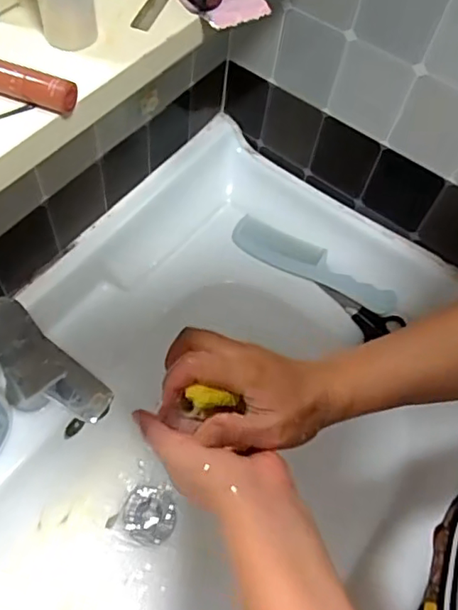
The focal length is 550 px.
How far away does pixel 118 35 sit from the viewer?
336 millimetres

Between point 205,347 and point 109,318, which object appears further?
point 109,318

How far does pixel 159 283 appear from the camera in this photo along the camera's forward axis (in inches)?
26.23

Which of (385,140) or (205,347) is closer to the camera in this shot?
(205,347)

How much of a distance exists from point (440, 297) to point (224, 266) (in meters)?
0.254

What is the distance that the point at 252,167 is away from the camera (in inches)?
28.49

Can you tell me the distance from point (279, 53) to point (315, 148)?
0.431 ft

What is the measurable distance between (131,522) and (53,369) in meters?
0.318

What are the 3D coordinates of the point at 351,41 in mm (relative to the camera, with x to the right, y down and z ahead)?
(118, -257, 517)

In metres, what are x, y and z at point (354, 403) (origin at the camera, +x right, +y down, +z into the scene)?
(0.092, 0.071, 0.433)

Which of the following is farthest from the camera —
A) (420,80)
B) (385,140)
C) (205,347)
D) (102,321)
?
(102,321)

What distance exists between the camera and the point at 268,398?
1.349 feet

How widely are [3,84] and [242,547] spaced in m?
0.306

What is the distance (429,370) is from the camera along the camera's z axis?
1.375 ft

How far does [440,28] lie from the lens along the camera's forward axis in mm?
457

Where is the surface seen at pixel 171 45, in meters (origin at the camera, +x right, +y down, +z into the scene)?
(-0.038, -0.171, 0.340)

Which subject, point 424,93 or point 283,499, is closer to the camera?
point 283,499

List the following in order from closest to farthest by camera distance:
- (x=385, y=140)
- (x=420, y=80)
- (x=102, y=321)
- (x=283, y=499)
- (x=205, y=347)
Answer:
(x=283, y=499), (x=205, y=347), (x=420, y=80), (x=385, y=140), (x=102, y=321)

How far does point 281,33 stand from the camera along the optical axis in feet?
1.818

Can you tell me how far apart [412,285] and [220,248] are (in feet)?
0.772

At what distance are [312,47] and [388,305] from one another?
0.309 m

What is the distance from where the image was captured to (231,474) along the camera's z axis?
0.380 meters

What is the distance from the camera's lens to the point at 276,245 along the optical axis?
71.7 centimetres
